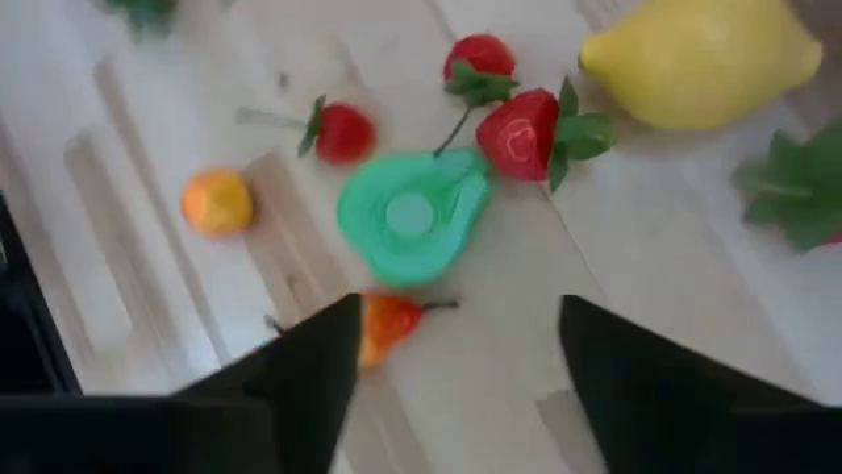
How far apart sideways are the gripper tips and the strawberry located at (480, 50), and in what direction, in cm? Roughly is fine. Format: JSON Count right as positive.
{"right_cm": 1}
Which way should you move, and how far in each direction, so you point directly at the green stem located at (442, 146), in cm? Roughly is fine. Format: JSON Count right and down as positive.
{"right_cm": 0, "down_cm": -3}
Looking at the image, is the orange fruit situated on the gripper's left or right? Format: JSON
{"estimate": "left"}
